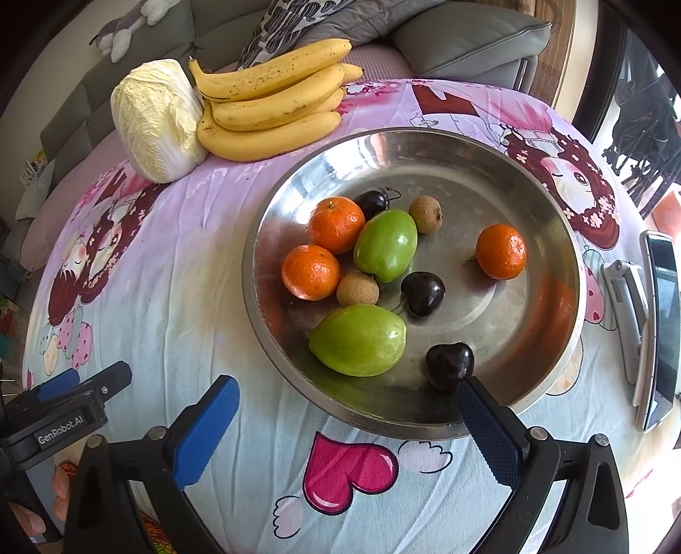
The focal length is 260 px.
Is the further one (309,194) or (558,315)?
(309,194)

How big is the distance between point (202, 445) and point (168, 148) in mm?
308

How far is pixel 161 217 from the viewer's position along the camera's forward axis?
9.61 inches

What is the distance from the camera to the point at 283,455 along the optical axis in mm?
135

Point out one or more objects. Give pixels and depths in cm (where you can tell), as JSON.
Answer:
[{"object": "phone", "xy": [662, 333]}, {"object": "grey sofa", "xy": [468, 38]}, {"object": "cabbage", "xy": [155, 119], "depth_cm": 17.1}, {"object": "steel bowl", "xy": [425, 149], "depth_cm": 19.9}]

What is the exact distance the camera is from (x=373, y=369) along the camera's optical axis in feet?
0.434

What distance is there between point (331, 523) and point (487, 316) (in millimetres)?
165

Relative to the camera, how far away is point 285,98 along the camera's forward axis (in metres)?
0.210

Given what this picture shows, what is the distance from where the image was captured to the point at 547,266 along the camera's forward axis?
5.97 inches

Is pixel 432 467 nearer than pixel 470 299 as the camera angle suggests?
Yes

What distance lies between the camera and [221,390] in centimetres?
9.0

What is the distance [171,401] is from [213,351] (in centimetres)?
5.7

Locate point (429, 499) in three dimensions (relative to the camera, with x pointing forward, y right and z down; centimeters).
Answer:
(11.2, 4.8, 11.4)

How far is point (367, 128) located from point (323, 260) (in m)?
0.197

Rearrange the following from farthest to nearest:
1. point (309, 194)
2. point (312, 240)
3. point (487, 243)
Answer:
1. point (309, 194)
2. point (312, 240)
3. point (487, 243)

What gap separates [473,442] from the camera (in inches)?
4.82

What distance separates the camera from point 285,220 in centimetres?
18.8

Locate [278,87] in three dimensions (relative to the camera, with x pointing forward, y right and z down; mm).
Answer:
(213, -75, -238)
